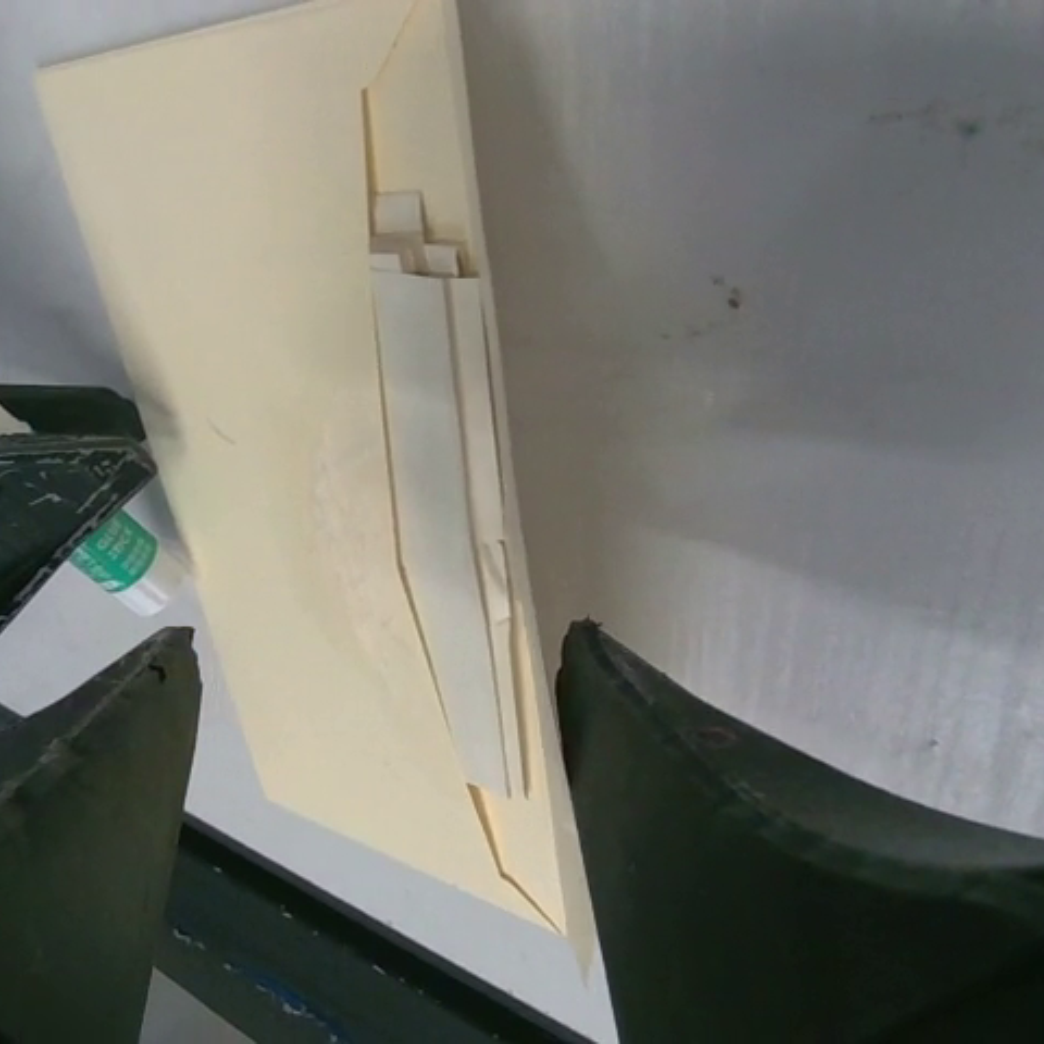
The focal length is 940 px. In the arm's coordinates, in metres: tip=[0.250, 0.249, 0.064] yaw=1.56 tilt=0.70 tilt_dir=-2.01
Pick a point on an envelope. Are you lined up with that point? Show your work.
Envelope: pixel (246, 129)
Spot straight below the gripper: (537, 506)
Error right in the picture ≈ -0.069 m
Error up in the picture ≈ 0.060 m
Picture right, in the arm's axes = (cos(yaw), sin(yaw)) = (cos(1.56), sin(1.56)) = (0.011, 1.000)
Picture up, in the arm's axes = (-sin(yaw), cos(yaw)) = (-1.000, 0.011)
Move = error right × picture right + error up × picture up = -0.069 × (0.011, 1.000) + 0.060 × (-1.000, 0.011) = (-0.061, -0.068) m
Goal = tip + move = (0.250, 0.249) + (-0.061, -0.068) = (0.189, 0.181) m
Distance to move = √((-0.061)² + (-0.068)²) = 0.091 m
Lined up (within 0.02 m)? 0.091 ≥ 0.02, so no
